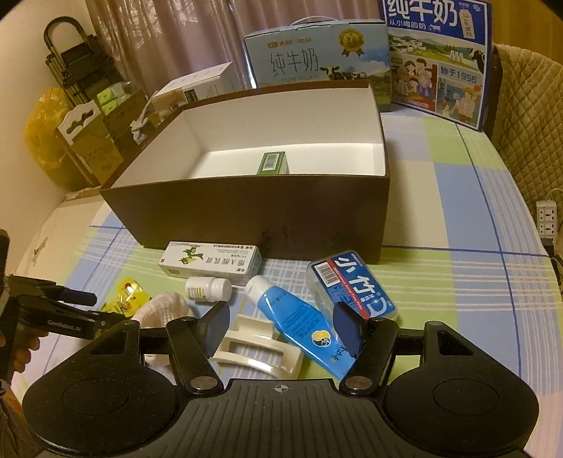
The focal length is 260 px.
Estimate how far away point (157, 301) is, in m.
0.231
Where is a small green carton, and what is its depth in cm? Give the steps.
Location: (274, 162)
Opposite edges: (260, 163), (287, 162)
Size in pixels = √((287 - 260)² + (163 - 162)²) = 27 px
Actual size ≈ 3.5 cm
Distance = focal length · actual size / size in pixels = 260 · 3.5 / 27 = 33.7 cm
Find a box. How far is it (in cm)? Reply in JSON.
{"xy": [333, 50], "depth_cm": 39.2}
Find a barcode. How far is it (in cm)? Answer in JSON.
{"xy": [325, 271], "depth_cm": 23.7}
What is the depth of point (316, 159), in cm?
40.9
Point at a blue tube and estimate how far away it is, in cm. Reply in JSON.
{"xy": [298, 320], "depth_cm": 23.6}
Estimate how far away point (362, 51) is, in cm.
38.3
